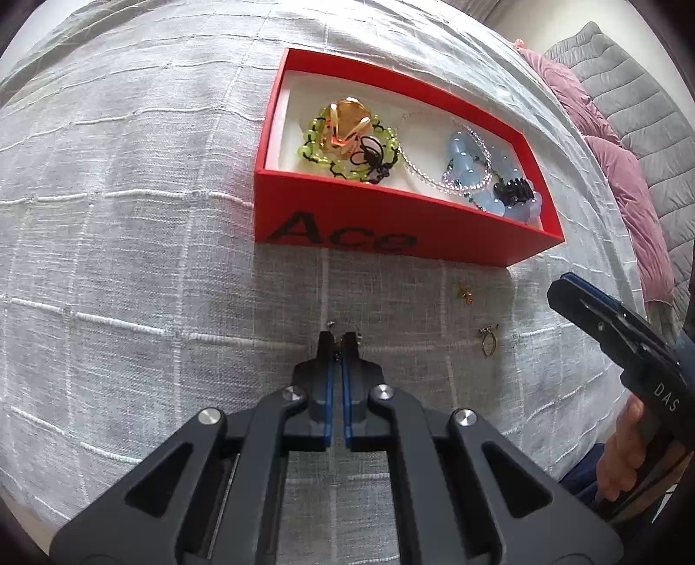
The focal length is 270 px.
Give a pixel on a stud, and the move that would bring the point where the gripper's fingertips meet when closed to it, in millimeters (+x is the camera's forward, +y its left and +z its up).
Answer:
[466, 295], offset (24, -83, 21)

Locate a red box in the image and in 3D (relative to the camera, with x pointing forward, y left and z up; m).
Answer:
[391,225], at (0.113, -0.024, 0.021)

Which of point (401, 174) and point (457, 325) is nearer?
point (401, 174)

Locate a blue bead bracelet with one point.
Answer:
(470, 166)

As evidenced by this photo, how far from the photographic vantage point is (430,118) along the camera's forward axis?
135 mm

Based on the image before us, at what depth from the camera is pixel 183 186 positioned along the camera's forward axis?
123 mm

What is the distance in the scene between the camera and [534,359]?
0.162 meters

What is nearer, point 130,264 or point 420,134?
point 130,264

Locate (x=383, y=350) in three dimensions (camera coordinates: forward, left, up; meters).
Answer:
(0.131, -0.024, -0.039)

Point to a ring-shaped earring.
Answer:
(488, 343)

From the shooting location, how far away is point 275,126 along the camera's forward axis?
0.100 metres

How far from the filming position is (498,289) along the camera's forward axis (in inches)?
6.48

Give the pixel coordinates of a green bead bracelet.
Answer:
(342, 148)

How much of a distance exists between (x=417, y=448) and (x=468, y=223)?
9.4 centimetres

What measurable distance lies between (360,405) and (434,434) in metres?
0.025

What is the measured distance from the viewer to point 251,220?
12.9cm

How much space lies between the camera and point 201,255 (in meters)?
0.116

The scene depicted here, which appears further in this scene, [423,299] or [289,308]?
[423,299]

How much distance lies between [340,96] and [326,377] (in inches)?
5.27

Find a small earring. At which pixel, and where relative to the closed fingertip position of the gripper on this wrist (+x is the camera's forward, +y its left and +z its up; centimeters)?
(332, 324), offset (-0.3, 0.2, 1.1)

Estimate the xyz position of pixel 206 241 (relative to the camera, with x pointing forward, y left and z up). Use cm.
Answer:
(11.9, 6.3, 1.6)

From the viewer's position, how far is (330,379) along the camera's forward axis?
0.087m

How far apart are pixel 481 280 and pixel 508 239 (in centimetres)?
4.4
